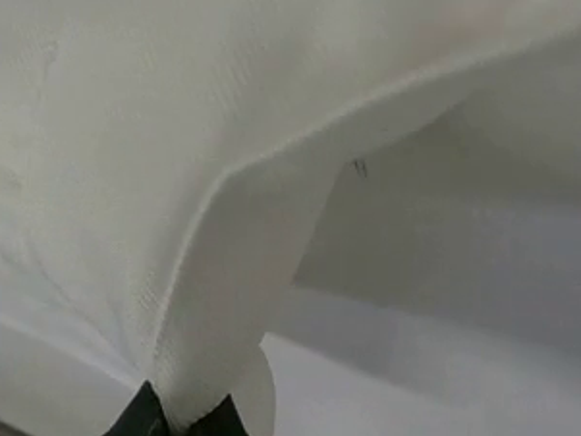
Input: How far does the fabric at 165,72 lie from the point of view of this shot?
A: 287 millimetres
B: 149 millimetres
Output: B
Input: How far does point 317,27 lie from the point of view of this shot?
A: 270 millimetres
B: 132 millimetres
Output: B
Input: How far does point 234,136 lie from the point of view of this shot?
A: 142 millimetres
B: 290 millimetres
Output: A
